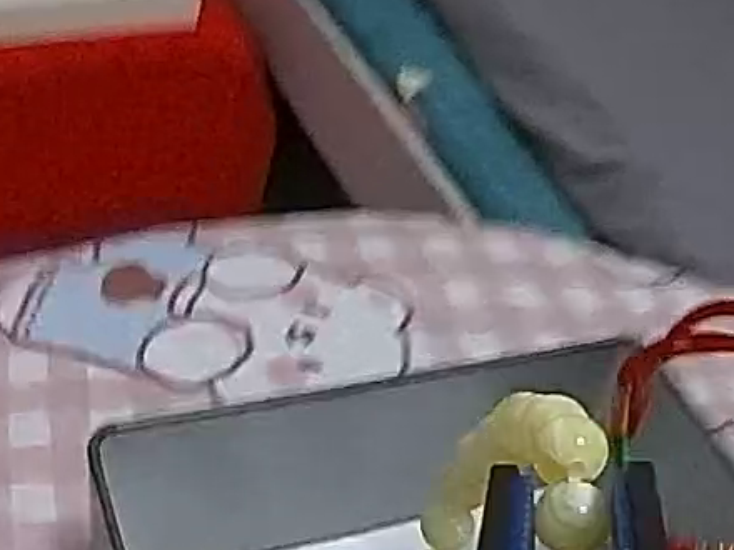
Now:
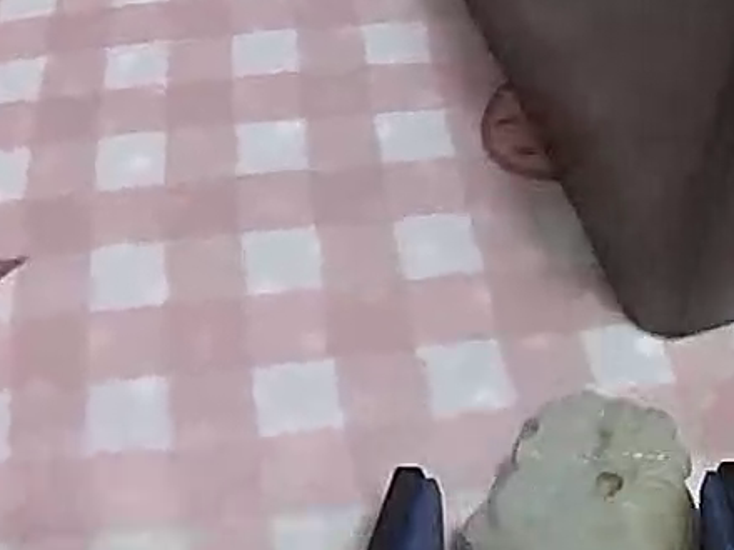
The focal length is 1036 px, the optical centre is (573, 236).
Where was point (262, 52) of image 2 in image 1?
out of view
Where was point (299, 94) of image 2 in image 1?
out of view
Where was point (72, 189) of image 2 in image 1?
out of view
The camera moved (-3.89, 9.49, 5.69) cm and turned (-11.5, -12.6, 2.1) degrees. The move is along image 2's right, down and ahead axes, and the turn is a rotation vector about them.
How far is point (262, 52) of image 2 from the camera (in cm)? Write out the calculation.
In image 1: out of view, so can't triangulate
Depth by eye ≈ 17.9 cm
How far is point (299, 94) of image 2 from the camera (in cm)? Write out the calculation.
In image 1: out of view, so can't triangulate
Depth by eye ≈ 17.4 cm
